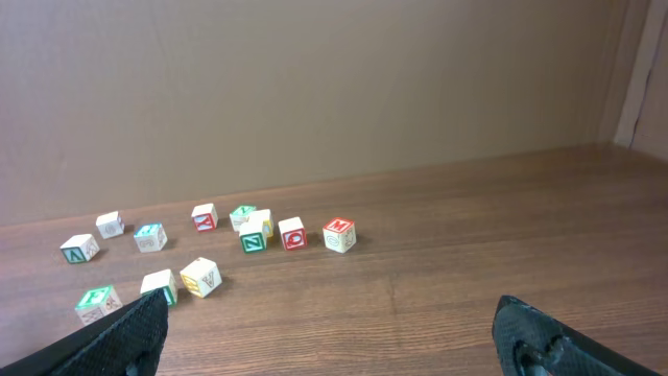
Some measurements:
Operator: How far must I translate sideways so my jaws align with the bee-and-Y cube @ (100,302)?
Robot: 248 millimetres left
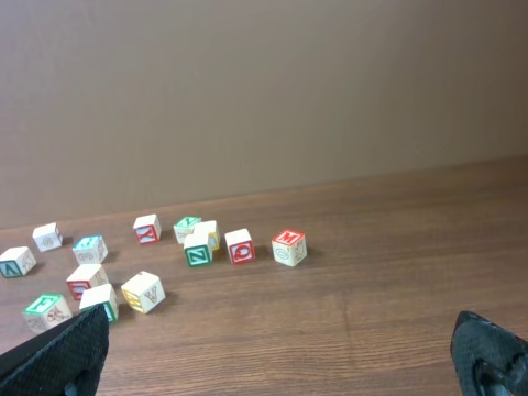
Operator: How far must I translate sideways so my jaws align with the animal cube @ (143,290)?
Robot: 148 millimetres left
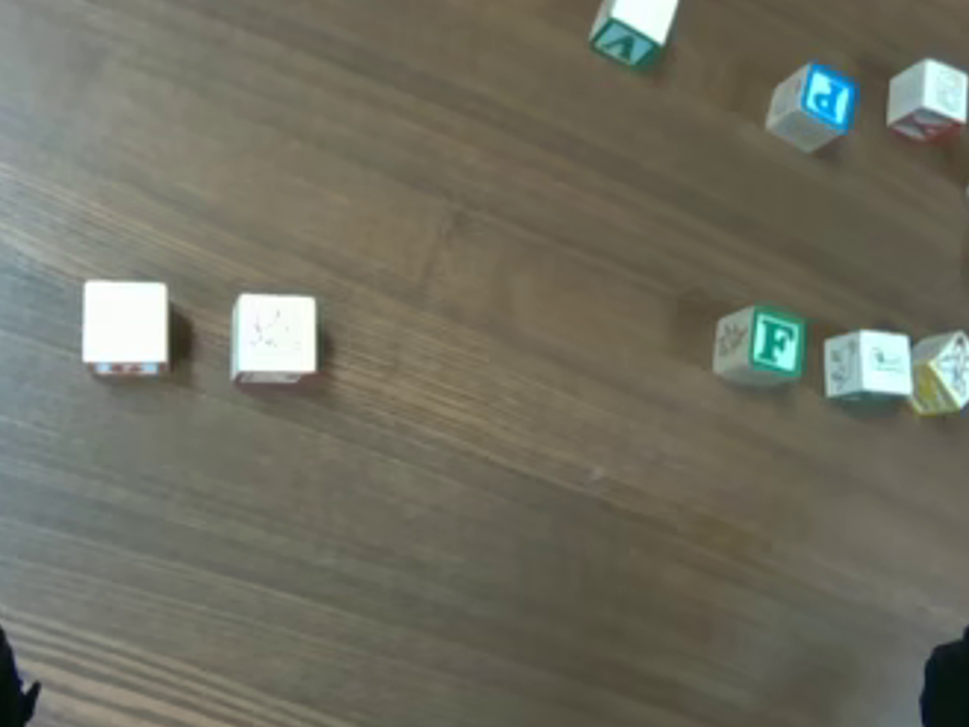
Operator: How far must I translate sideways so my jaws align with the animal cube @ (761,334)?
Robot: 125 millimetres right
